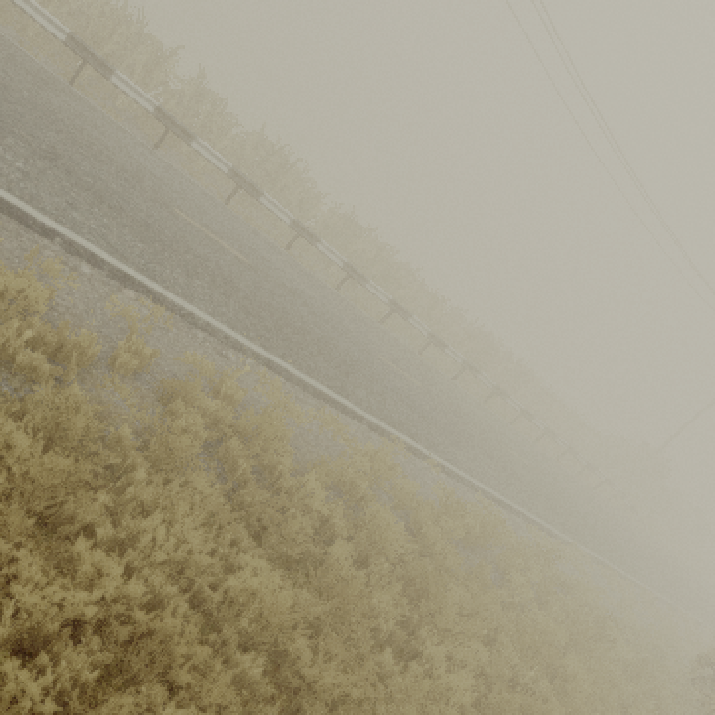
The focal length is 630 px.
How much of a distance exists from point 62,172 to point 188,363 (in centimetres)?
372

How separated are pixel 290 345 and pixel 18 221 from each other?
474 cm

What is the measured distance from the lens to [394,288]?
22.7m

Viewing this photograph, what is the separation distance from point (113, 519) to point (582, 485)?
24.4 m

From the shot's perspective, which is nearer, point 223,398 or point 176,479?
point 176,479

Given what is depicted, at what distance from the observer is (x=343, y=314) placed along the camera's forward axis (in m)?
16.9

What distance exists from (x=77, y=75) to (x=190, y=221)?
4.66 metres

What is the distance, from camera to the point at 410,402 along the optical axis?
49.5 feet

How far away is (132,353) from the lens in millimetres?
7699

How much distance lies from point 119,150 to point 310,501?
29.0ft

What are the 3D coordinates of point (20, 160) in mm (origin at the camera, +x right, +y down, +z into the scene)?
(-4535, -2569, 9559)

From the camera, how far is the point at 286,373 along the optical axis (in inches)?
434

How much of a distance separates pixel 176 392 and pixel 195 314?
9.38 ft

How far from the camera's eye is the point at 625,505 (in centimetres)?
3441

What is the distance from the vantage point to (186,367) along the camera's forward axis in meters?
8.76

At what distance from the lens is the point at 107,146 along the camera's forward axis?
42.2 feet

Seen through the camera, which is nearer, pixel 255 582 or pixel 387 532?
pixel 255 582

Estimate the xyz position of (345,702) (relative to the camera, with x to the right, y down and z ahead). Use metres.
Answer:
(-0.11, 3.22, 5.48)

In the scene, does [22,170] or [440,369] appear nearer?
[22,170]

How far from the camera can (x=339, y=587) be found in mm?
6368

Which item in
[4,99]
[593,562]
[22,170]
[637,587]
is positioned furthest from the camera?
[637,587]

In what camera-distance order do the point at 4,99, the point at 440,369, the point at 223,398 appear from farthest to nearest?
the point at 440,369, the point at 4,99, the point at 223,398
